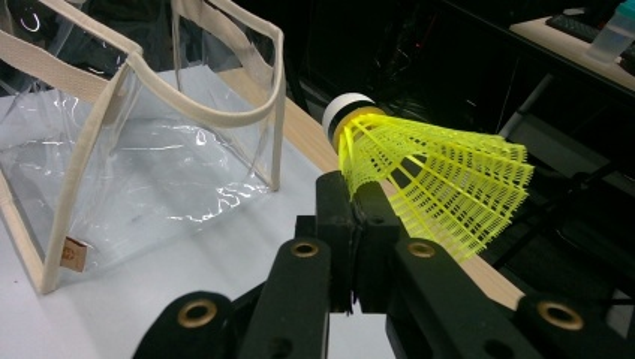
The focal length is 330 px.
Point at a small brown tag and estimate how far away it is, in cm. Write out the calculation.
Position in the image: (72, 255)
Opposite edges: (61, 251), (86, 257)
Span in the image = sqrt((86 - 61)**2 + (257 - 251)**2) = 26 px
Actual span ~ 2.0 cm
Depth = focal length * actual span / span in the image = 330 * 2.0 / 26 = 25.4 cm
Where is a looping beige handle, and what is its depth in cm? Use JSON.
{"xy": [201, 109], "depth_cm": 17.7}
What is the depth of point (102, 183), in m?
0.362
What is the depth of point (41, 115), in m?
0.378
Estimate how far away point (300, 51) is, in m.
1.477
